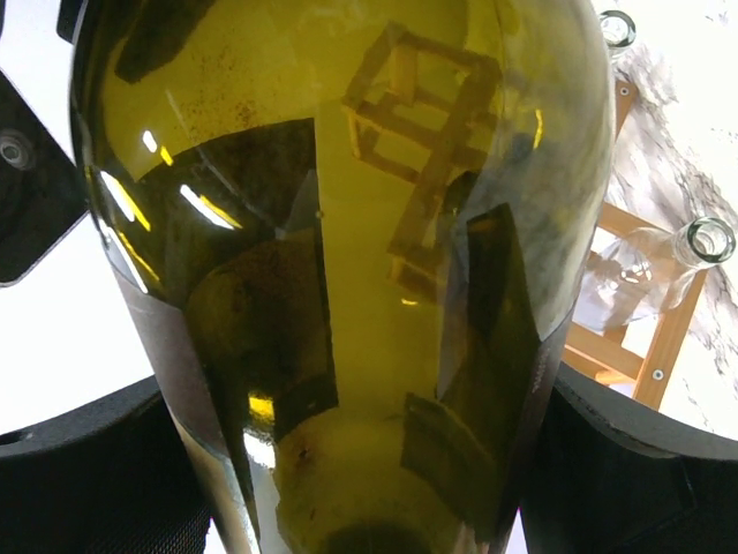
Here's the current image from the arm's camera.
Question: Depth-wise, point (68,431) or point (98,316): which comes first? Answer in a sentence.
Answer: Point (68,431) is nearer the lens.

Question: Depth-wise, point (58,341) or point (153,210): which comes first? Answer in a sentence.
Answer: Point (153,210) is nearer the lens.

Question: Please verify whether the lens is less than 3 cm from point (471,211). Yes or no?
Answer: No

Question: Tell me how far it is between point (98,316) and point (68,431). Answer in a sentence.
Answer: My estimate is 70.7 cm.

